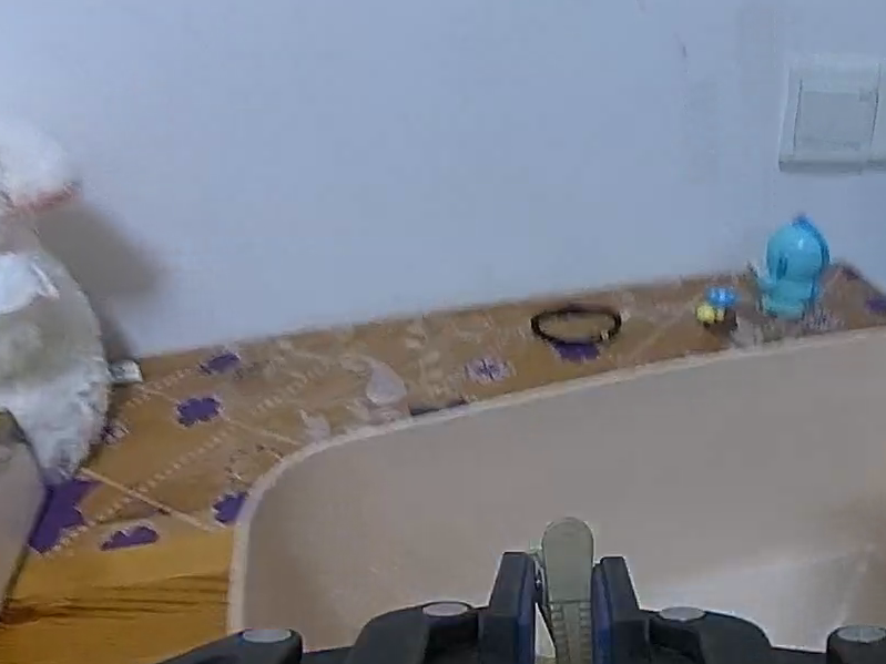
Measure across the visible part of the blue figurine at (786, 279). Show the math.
Physical size ~ 7.2 cm
Opposite edges: (768, 313), (815, 227)
Size in pixels = sqrt((815 - 768)**2 + (313 - 227)**2) = 98 px
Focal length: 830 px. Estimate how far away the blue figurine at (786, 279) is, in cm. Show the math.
Depth = focal length * physical size / size in pixels = 830 * 7.2 / 98 = 61.0 cm
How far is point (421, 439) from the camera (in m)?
0.278
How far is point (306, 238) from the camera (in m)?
0.534
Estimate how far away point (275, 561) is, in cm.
24.7
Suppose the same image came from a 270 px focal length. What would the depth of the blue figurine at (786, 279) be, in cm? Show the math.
Depth = focal length * physical size / size in pixels = 270 * 7.2 / 98 = 19.8 cm
